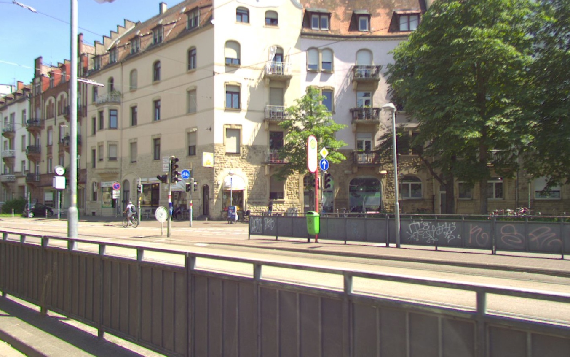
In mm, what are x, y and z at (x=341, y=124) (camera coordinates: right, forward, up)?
(4644, 35690, 4358)

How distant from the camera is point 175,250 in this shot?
15098 millimetres

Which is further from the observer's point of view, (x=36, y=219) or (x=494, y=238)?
(x=36, y=219)

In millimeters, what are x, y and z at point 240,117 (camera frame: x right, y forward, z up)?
(-3600, 33577, 4699)

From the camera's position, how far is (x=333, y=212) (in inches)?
1387

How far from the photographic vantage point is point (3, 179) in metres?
62.6

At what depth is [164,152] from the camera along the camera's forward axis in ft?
120

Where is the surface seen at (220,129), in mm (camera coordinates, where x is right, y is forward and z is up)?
(-5124, 32878, 3738)

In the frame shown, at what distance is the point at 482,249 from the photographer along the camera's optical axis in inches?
433

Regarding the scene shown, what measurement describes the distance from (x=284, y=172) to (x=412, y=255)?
790 inches

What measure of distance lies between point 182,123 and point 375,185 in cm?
1823

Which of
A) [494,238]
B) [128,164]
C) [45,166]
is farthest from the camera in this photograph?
[45,166]

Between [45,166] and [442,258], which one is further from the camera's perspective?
[45,166]

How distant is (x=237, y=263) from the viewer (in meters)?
11.4

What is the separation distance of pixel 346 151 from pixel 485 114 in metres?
16.1

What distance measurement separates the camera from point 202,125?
1320 inches

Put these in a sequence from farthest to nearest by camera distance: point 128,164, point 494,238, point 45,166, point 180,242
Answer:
point 45,166, point 128,164, point 180,242, point 494,238

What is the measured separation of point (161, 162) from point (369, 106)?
20300 millimetres

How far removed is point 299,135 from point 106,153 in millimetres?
21157

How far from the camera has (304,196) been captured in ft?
115

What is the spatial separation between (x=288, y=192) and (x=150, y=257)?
72.1 feet

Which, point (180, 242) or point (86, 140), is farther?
point (86, 140)

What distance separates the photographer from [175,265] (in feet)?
35.9
